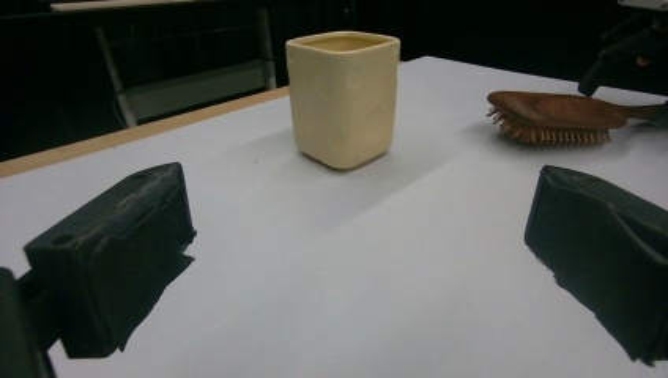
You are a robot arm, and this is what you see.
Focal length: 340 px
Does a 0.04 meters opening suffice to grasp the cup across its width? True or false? false
